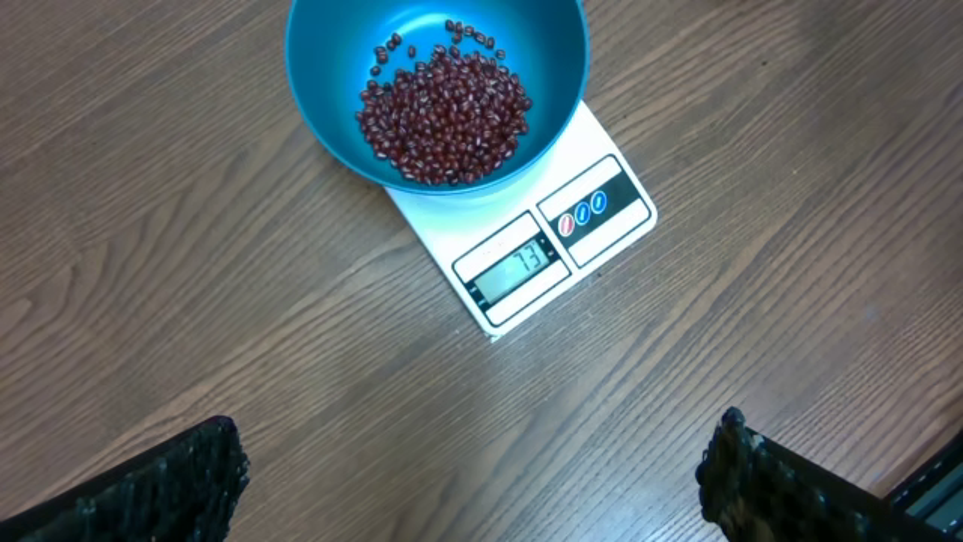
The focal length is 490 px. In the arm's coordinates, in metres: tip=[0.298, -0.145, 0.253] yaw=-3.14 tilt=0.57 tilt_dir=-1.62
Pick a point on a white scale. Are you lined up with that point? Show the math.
White scale: at (519, 238)
Spot straight below the gripper: (469, 359)
Error right in the image ≈ 0.035 m
Error up in the image ≈ 0.085 m
Image right, in the arm's axes = (cos(yaw), sin(yaw)) = (cos(-3.14), sin(-3.14)) = (-1.000, -0.002)
Image up, in the arm's axes = (-sin(yaw), cos(yaw)) = (0.002, -1.000)
Move = error right × image right + error up × image up = 0.035 × (-1.000, -0.002) + 0.085 × (0.002, -1.000) = (-0.035, -0.085) m
New position = tip + move = (0.298, -0.145) + (-0.035, -0.085) = (0.263, -0.230) m
Length of the move = √((-0.035)² + (-0.085)²) = 0.092 m
Lined up (within 0.02 m)? 0.092 ≥ 0.02, so no
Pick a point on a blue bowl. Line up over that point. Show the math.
Blue bowl: at (339, 29)
Spot straight below the gripper: (469, 359)
Error right in the image ≈ -0.085 m
Error up in the image ≈ 0.208 m
Image right, in the arm's axes = (cos(yaw), sin(yaw)) = (cos(-3.14), sin(-3.14)) = (-1.000, -0.002)
Image up, in the arm's axes = (-sin(yaw), cos(yaw)) = (0.002, -1.000)
Move = error right × image right + error up × image up = -0.085 × (-1.000, -0.002) + 0.208 × (0.002, -1.000) = (0.085, -0.208) m
New position = tip + move = (0.298, -0.145) + (0.085, -0.208) = (0.383, -0.353) m
Length of the move = √(0.085² + (-0.208)²) = 0.225 m
Already lined up (within 0.02 m)? 0.225 ≥ 0.02, so no
